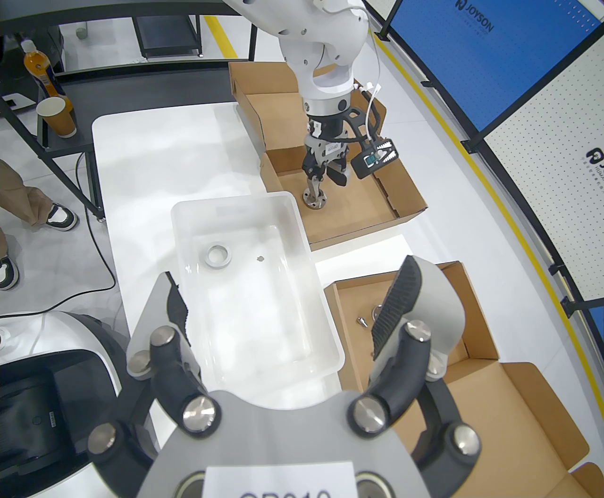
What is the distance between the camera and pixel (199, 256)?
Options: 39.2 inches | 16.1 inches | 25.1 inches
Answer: 16.1 inches
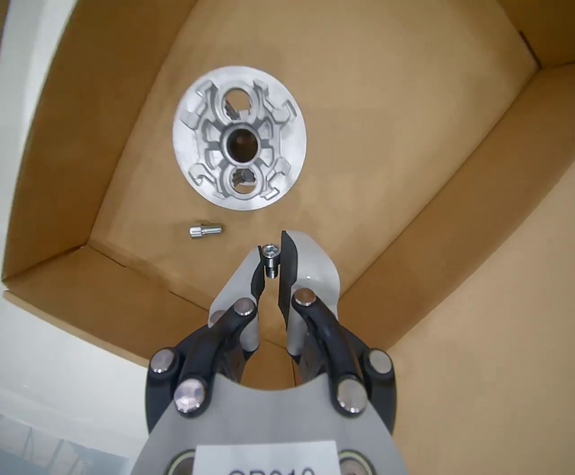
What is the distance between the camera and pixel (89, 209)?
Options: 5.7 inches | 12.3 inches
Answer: 5.7 inches
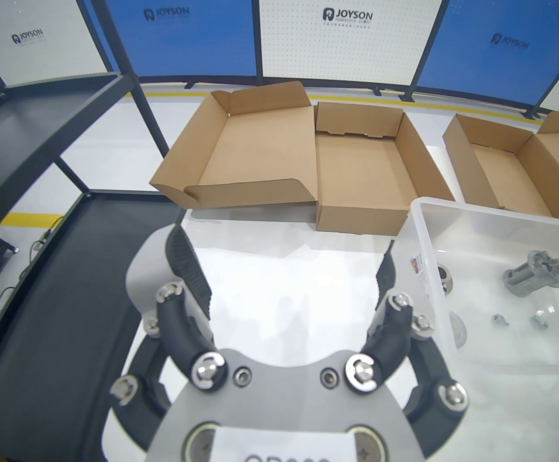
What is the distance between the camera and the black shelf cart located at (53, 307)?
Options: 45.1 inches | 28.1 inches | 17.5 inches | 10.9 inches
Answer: 17.5 inches
